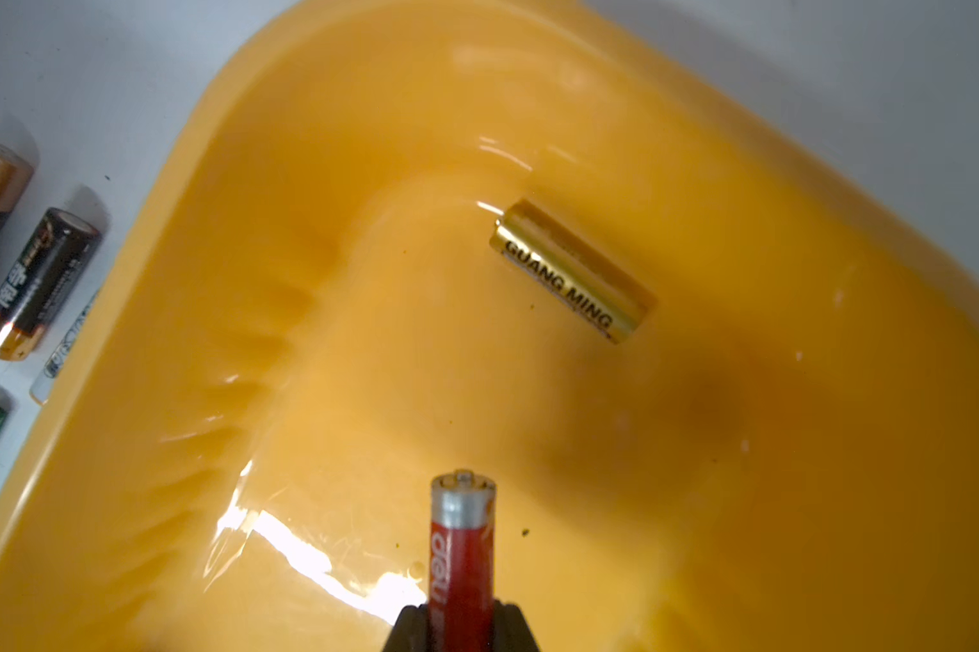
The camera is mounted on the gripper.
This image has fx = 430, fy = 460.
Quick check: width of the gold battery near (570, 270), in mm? 17 mm.
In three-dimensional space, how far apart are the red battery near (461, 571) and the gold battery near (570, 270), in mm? 79 mm.
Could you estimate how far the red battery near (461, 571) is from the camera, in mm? 82 mm.
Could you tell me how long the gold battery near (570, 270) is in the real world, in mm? 49 mm.
